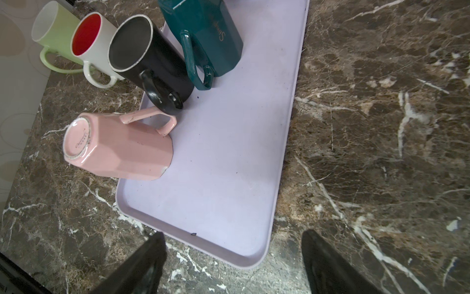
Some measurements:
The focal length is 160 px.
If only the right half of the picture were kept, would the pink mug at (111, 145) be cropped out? yes
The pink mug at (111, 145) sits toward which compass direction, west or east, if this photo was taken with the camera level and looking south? east
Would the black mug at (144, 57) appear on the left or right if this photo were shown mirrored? right
